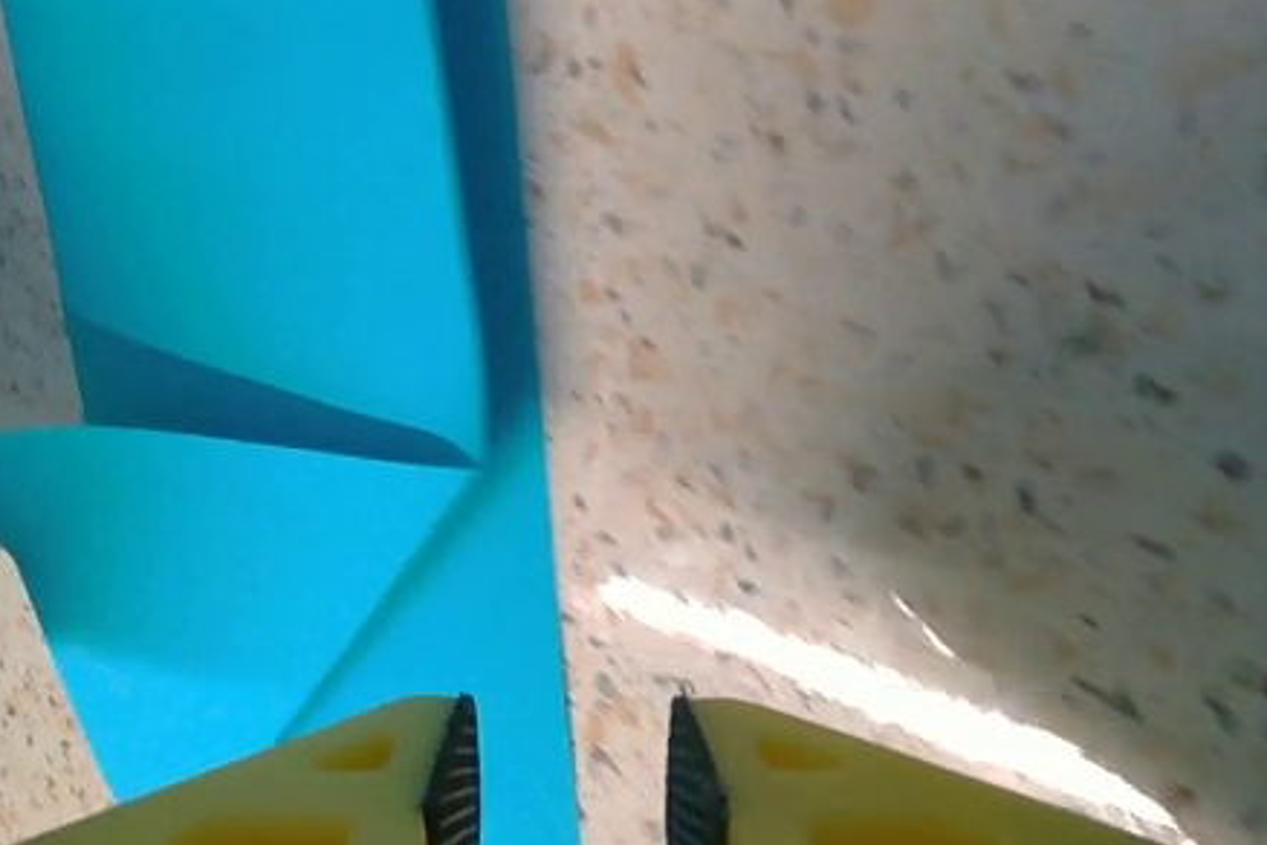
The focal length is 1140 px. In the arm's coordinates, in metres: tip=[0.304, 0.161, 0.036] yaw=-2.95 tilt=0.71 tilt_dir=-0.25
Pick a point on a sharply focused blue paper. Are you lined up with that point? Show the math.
Sharply focused blue paper: at (284, 531)
Spot straight below the gripper: (749, 630)
Error right in the image ≈ -0.072 m
Error up in the image ≈ -0.005 m (as if seen from straight overhead; perspective puts the point's pixel above the landing spot)
Image right, in the arm's axes = (cos(yaw), sin(yaw)) = (cos(-2.95), sin(-2.95)) = (-0.982, -0.190)
Image up, in the arm's axes = (-sin(yaw), cos(yaw)) = (0.190, -0.982)
Move = error right × image right + error up × image up = -0.072 × (-0.982, -0.190) + (-0.005) × (0.190, -0.982) = (0.070, 0.019) m
Target = tip + move = (0.304, 0.161) + (0.070, 0.019) = (0.374, 0.180) m
Distance to move = √(0.070² + 0.019²) = 0.073 m
Lined up (within 0.02 m)? 0.073 ≥ 0.02, so no
